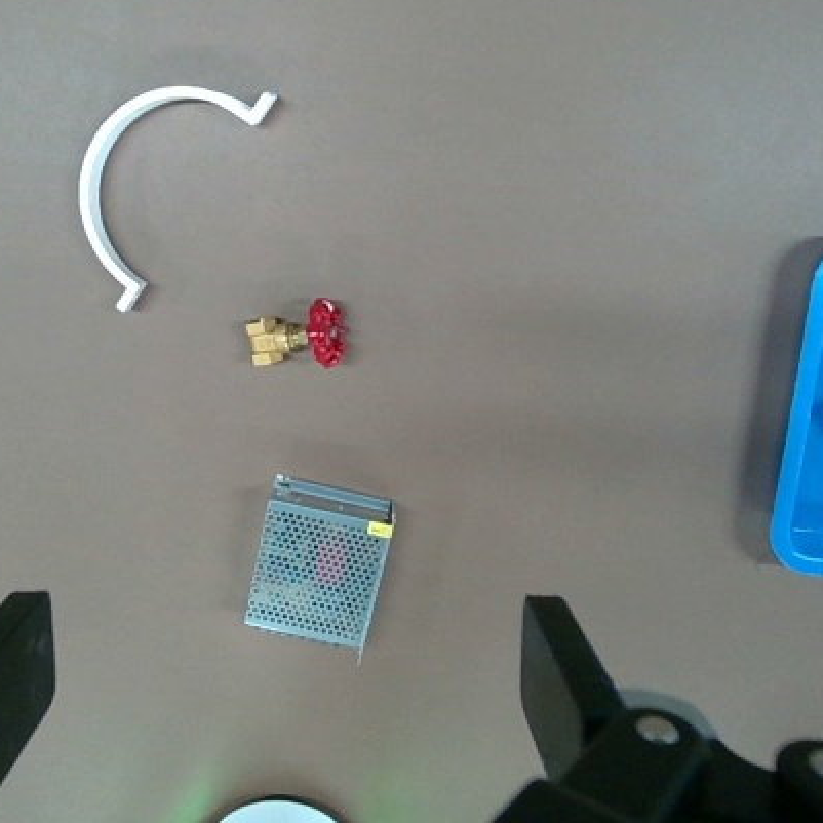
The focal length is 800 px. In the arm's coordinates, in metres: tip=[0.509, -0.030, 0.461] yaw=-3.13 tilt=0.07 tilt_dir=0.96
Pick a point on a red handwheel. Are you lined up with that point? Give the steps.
Red handwheel: at (327, 331)
Where the gripper would land: (348, 333)
Error right in the image ≈ -0.014 m
Error up in the image ≈ 0.007 m
Image right, in the arm's axes = (cos(yaw), sin(yaw)) = (cos(-3.13), sin(-3.13)) = (-1.000, -0.012)
Image up, in the arm's axes = (-sin(yaw), cos(yaw)) = (0.012, -1.000)
Move = error right × image right + error up × image up = -0.014 × (-1.000, -0.012) + 0.007 × (0.012, -1.000) = (0.014, -0.007) m
New position = tip + move = (0.509, -0.030) + (0.014, -0.007) = (0.523, -0.037) m
Length of the move = √(0.014² + (-0.007)²) = 0.016 m
Lined up (within 0.02 m)? 0.016 < 0.02, so yes
